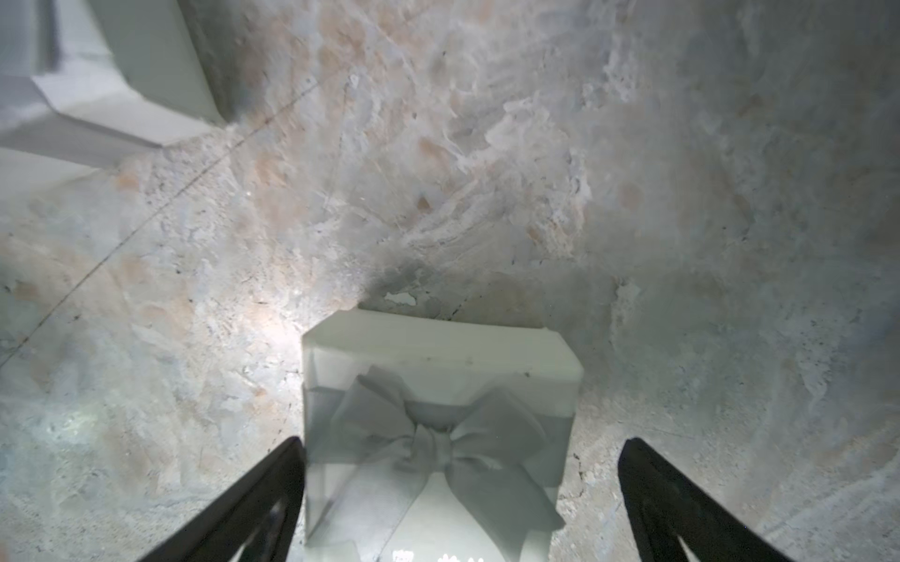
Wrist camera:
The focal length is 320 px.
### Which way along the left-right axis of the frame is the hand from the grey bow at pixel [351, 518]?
right

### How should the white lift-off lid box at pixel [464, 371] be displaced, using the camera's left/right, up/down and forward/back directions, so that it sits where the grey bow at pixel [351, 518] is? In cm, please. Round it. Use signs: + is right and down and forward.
[-3, +4, +0]

